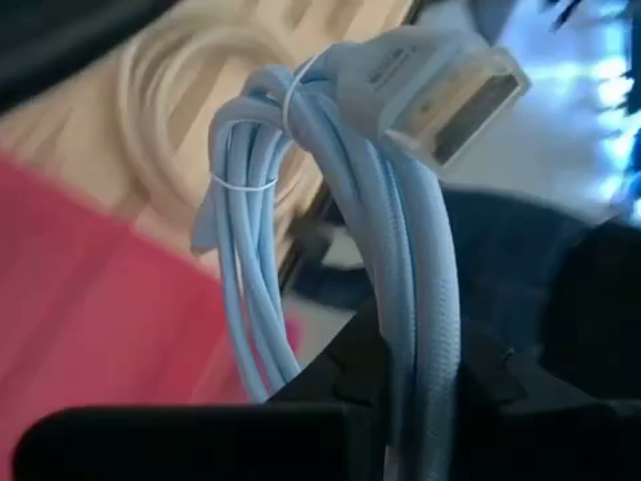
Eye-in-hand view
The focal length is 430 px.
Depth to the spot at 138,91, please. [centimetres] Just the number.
26.9
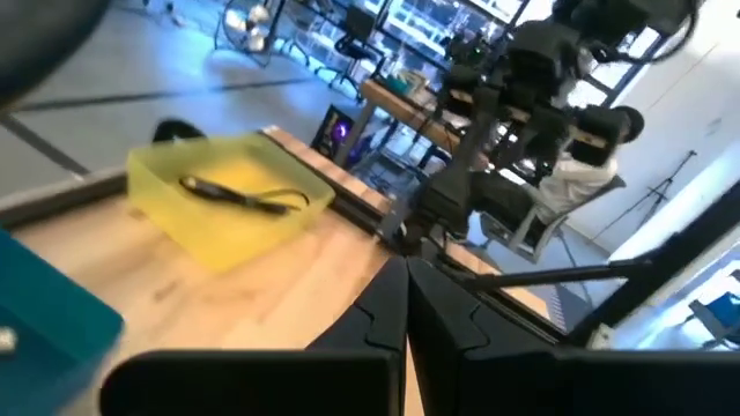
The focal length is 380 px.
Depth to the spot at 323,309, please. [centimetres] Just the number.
50.4
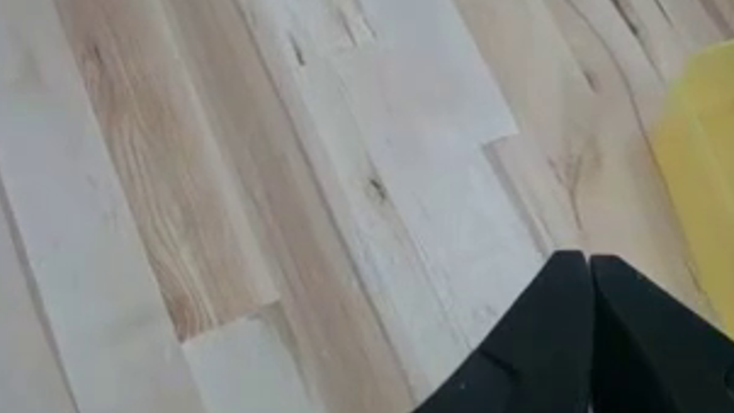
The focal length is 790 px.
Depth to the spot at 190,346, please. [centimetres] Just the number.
35.4
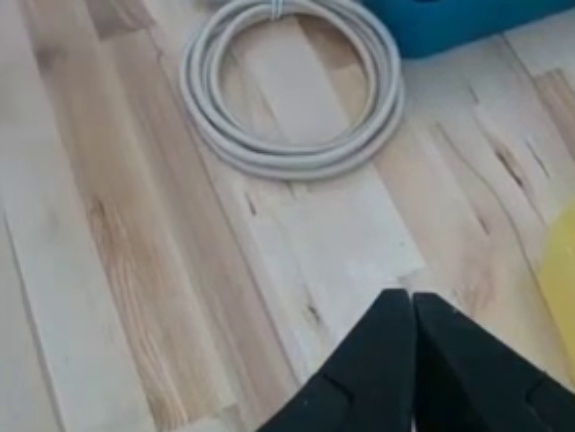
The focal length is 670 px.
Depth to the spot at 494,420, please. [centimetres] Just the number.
6.2
